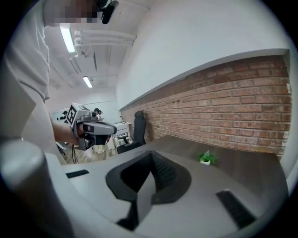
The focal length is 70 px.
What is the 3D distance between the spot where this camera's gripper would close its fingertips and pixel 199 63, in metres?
0.629

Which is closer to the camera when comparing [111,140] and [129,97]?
[129,97]

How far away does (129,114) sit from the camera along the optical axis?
250.9 cm

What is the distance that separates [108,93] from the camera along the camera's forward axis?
4.038 m

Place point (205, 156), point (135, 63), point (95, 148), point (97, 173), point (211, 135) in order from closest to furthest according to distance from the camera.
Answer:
point (205, 156), point (97, 173), point (211, 135), point (135, 63), point (95, 148)

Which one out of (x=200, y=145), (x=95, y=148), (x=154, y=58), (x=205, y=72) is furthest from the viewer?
(x=95, y=148)

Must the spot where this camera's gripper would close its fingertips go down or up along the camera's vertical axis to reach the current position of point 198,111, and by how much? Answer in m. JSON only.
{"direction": "up", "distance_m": 0.104}

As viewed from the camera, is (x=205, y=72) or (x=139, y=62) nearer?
(x=205, y=72)

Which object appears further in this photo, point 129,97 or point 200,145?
point 129,97

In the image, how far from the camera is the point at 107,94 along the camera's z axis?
4027 millimetres

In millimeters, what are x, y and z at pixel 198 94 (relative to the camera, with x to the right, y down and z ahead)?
(433, -210, 568)

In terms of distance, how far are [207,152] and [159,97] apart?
89.2 centimetres

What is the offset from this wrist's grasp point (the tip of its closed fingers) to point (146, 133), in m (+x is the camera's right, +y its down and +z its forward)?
(-0.124, 0.349, 1.524)

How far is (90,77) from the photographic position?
2.483 m

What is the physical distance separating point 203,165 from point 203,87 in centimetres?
60.9

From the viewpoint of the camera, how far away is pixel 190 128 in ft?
2.296

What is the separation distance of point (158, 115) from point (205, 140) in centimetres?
72.6

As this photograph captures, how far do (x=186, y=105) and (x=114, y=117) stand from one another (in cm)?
444.9

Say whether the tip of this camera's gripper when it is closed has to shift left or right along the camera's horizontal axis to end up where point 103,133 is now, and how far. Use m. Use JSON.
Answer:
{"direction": "left", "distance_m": 0.135}

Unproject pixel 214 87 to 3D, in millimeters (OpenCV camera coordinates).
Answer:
(510, -234, 437)

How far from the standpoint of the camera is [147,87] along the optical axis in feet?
3.284

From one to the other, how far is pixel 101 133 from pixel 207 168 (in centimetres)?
56.7

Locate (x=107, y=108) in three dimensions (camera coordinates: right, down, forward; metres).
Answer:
(-2.742, -0.519, 4.029)

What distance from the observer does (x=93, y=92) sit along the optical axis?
3458 millimetres

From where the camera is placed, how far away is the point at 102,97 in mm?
3799

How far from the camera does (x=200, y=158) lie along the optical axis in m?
0.330

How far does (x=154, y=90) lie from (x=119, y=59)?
7.474 feet
